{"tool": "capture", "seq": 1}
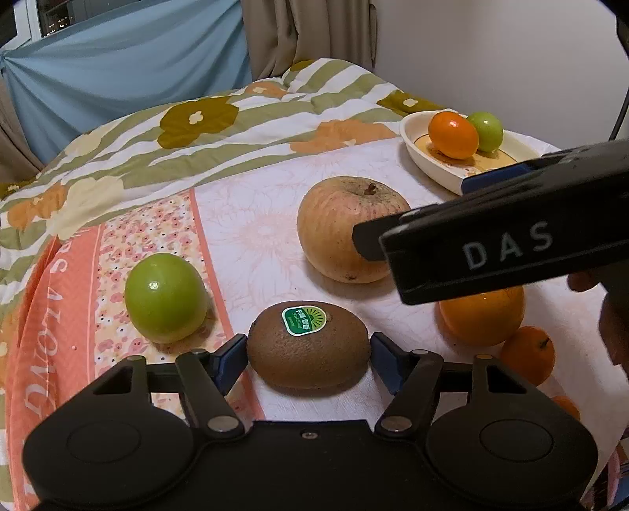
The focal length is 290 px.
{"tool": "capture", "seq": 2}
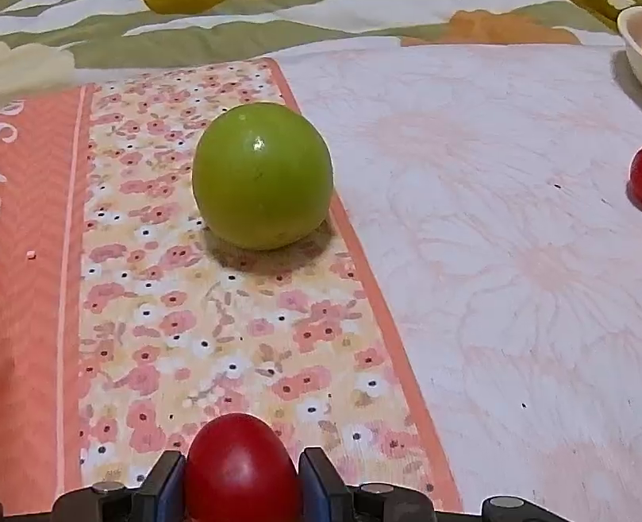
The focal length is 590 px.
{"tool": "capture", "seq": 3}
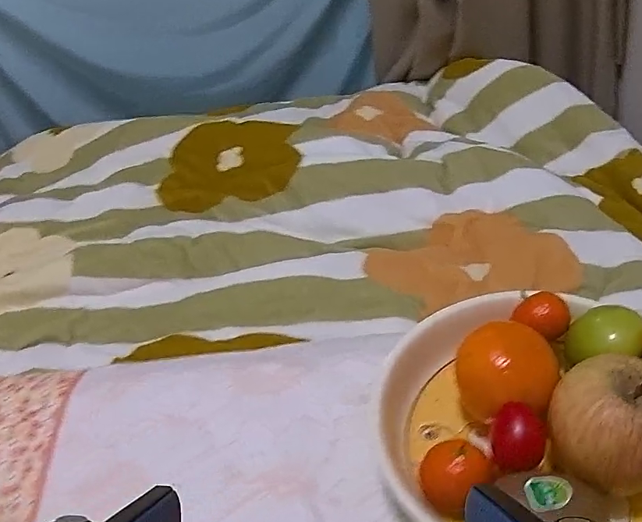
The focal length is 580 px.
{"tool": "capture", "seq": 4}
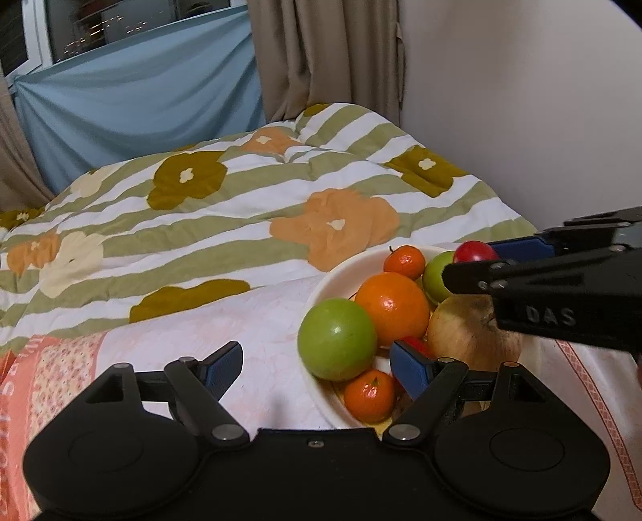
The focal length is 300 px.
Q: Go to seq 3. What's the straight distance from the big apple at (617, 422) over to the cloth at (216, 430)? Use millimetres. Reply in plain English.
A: Straight-line distance, the big apple at (617, 422) to the cloth at (216, 430): 228 mm.
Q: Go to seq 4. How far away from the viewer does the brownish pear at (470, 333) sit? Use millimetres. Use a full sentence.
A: The range from the camera to the brownish pear at (470, 333) is 172 mm.
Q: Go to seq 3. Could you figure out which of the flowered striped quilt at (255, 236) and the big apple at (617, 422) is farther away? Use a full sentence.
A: Of the pair the flowered striped quilt at (255, 236) and the big apple at (617, 422), the one farther out is the flowered striped quilt.
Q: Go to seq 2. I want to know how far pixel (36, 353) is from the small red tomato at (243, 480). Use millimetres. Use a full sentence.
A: The direct distance between pixel (36, 353) and the small red tomato at (243, 480) works out to 104 mm.
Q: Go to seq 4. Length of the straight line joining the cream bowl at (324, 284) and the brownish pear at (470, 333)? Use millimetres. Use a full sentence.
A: Taking depth into account, the cream bowl at (324, 284) and the brownish pear at (470, 333) are 124 mm apart.
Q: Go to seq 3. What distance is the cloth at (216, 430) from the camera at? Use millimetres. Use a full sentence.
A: The cloth at (216, 430) has a depth from the camera of 338 mm.
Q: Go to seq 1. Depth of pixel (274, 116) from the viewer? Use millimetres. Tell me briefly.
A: The range from the camera to pixel (274, 116) is 720 mm.
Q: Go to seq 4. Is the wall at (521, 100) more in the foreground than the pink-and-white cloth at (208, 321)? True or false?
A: false
